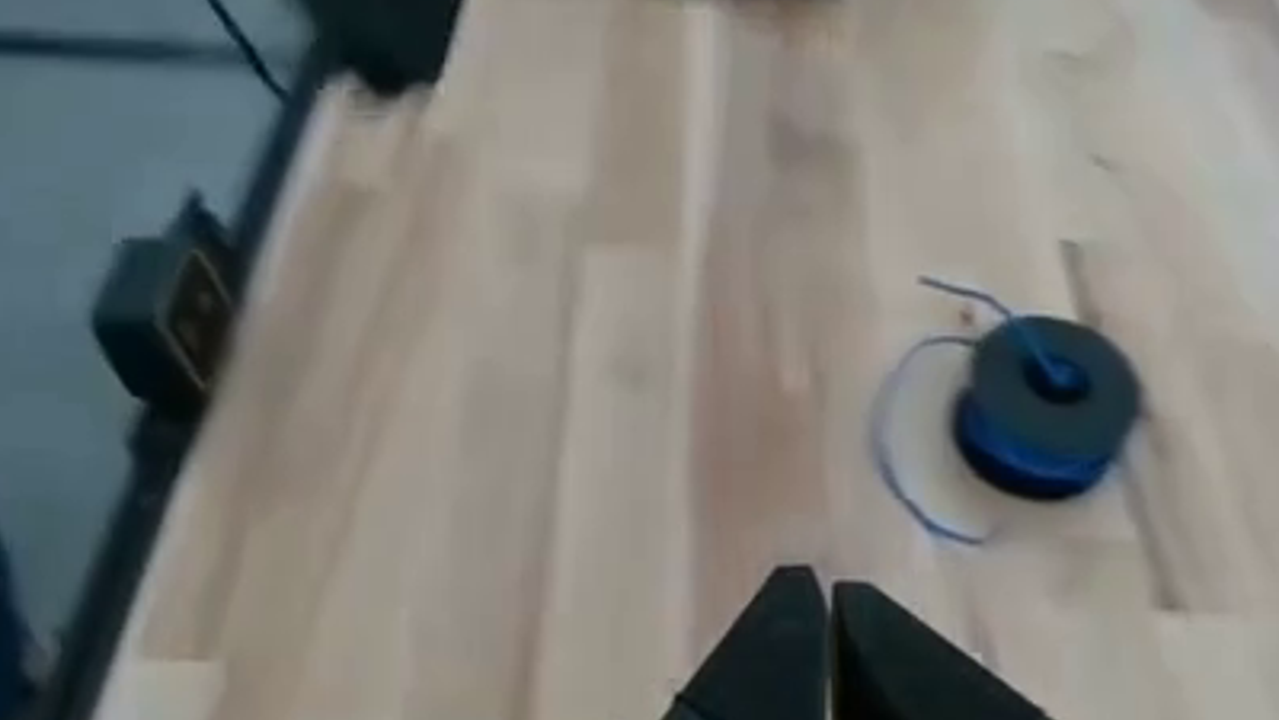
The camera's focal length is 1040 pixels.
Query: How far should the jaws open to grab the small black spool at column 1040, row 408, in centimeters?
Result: Approximately 6.0 cm.
